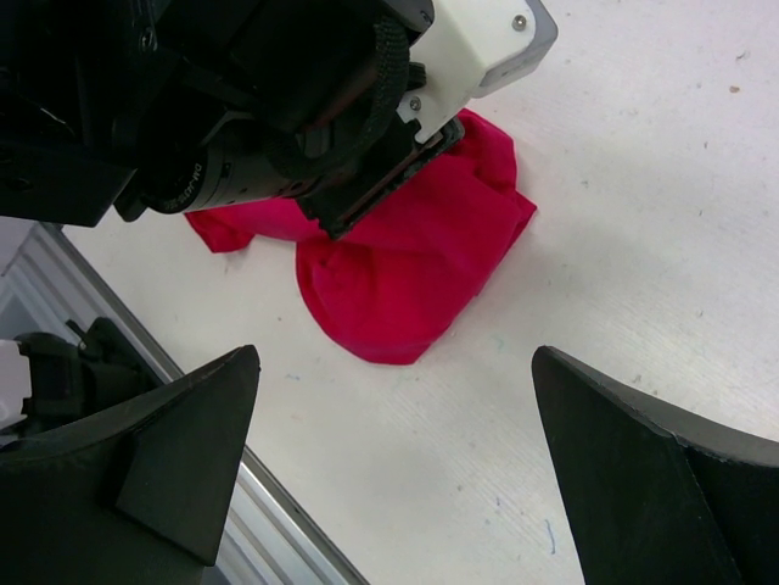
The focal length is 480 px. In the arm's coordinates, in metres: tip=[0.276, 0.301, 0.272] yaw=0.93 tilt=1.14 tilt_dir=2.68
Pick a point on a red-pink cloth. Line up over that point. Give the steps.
Red-pink cloth: pixel (387, 287)
Spot straight below the gripper: (514, 390)
Error right in the picture ~ -0.090 m
Error up in the picture ~ 0.082 m
Picture right, in the arm's axes = (cos(yaw), sin(yaw)) = (cos(0.93), sin(0.93)) = (0.598, 0.802)
Picture up, in the arm's axes = (-sin(yaw), cos(yaw)) = (-0.802, 0.598)
Move = error right * picture right + error up * picture up = -0.090 * (0.598, 0.802) + 0.082 * (-0.802, 0.598) = (-0.120, -0.023) m
New position = tip + move = (0.276, 0.301) + (-0.120, -0.023) = (0.156, 0.278) m
Length of the move = sqrt((-0.120)**2 + (-0.023)**2) = 0.122 m
Lined up before the move (within 0.02 m)? 0.122 >= 0.02, so no
